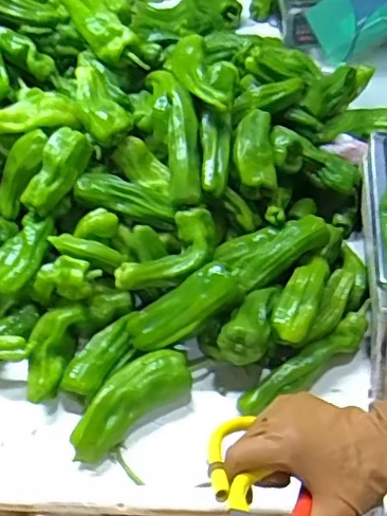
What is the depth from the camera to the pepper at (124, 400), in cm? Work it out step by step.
Edge pixels: (71, 444), (187, 359)
Physical size across the line of sight ≈ 14.6 cm
Size in pixels = √((187 - 71)² + (444 - 359)²) = 144 px
Focal length ≈ 590 px
Distance = focal length · physical size / size in pixels = 590 · 14.6 / 144 = 59.8 cm
